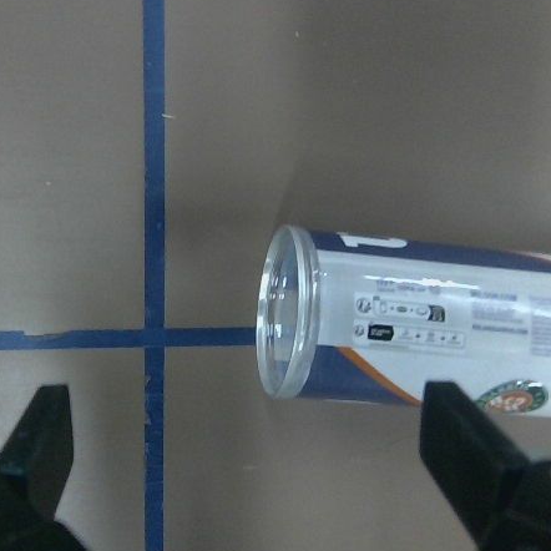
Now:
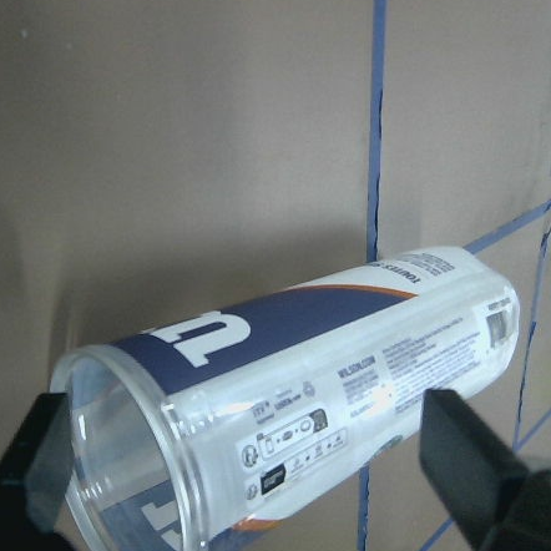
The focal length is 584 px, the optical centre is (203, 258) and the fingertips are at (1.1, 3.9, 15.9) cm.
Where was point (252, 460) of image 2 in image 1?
[364, 309]
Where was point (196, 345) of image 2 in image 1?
[355, 239]
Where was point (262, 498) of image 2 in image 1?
[367, 341]
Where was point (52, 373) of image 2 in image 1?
[270, 244]
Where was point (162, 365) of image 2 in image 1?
[324, 239]
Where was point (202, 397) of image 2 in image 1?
[341, 259]
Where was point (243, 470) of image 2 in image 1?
[355, 311]
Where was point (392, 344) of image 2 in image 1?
[543, 297]
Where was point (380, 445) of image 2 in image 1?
[509, 378]
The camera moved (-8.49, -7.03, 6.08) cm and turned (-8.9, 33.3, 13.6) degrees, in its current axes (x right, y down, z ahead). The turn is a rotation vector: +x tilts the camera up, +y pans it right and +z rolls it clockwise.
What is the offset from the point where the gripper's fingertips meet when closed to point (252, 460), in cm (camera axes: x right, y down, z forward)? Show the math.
Same point in image 1: (364, 309)
Lens distortion: small
With the camera's turn undone = (364, 309) rotated by (8.9, -33.3, -13.6) degrees = (14, 218)
Parallax in y = 218 - 460 = -242 px
Pixels from centre = 218 - 258 = -40 px
Depth = (focal length · move down - pixels from centre · move ahead) / parallax = (584 · (-7.03) - (-40) · 6.08) / (-242) = (-4105.52 - (-243.2)) / (-242) = -3862.32 / (-242) = 16.0 cm
Right of the camera = (x - centre x) · depth / focal length = (252 - 203) · 16.0 / 584 = 1.3 cm
Down from the camera = (y - centre y) · depth / focal length = (460 - 258) · 16.0 / 584 = 5.5 cm
Offset = (right, down, depth) - fingertips = (1.3, 5.5, 16.0) - (1.1, 3.9, 15.9) = (0.2, 1.6, 0.1) cm
Between the fingers? maybe
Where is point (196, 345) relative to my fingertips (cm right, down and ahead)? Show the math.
Same point in image 1: (355, 239)
Lens distortion: small
With the camera's turn undone = (355, 239) rotated by (8.9, -33.3, -13.6) degrees = (-14, 149)
Parallax in x = -14 - 196 = -210 px
Pixels from centre = -14 - 203 = -217 px
Depth = (focal length · move right - pixels from centre · move ahead) / parallax = (584 · (-8.49) - (-217) · 6.08) / (-210) = (-4958.16 - (-1319.36)) / (-210) = -3638.8 / (-210) = 17.3 cm
Right of the camera = (x - centre x) · depth / focal length = (196 - 203) · 17.3 / 584 = -0.2 cm
Down from the camera = (y - centre y) · depth / focal length = (345 - 258) · 17.3 / 584 = 2.6 cm
Offset = (right, down, depth) - fingertips = (-0.2, 2.6, 17.3) - (1.1, 3.9, 15.9) = (-1.3, -1.3, 1.4) cm
Between the fingers? no
